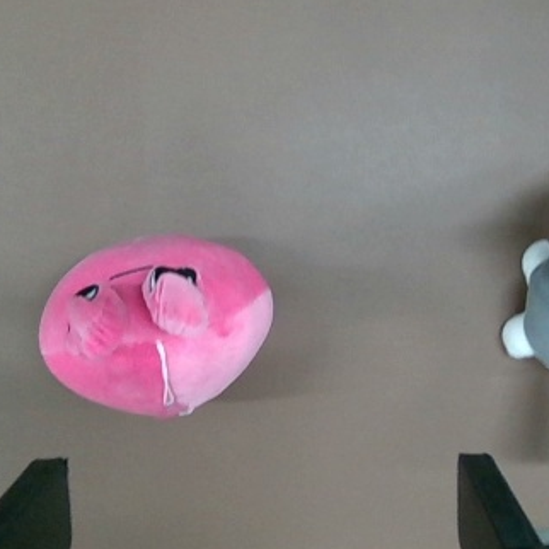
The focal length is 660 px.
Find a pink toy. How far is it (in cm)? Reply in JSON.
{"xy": [157, 319], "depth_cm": 44.8}
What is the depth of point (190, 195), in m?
0.625
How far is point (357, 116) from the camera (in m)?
0.626
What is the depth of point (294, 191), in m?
0.627
